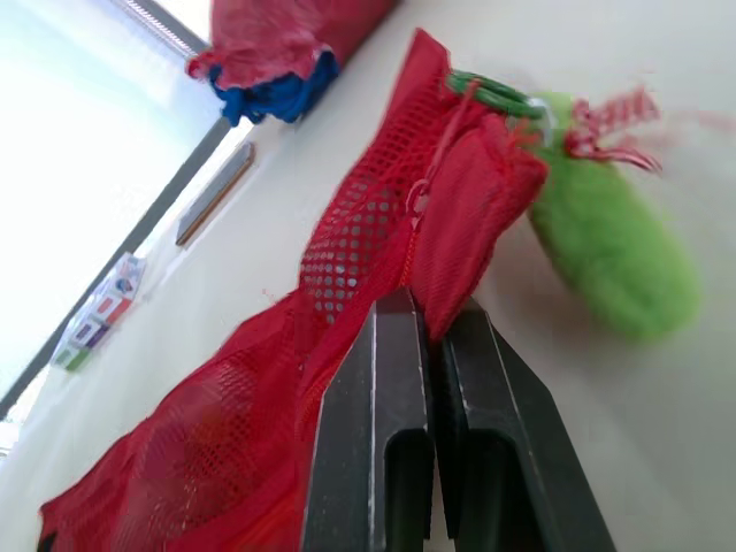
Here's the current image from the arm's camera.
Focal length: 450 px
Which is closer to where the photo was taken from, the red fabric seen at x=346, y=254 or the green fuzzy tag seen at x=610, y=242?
the green fuzzy tag
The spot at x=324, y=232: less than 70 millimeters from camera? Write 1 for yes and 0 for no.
0
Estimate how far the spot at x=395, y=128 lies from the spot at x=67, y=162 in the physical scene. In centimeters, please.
~88.5 centimeters
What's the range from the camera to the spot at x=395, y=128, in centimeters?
~14.6 centimeters
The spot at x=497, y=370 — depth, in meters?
~0.065 meters
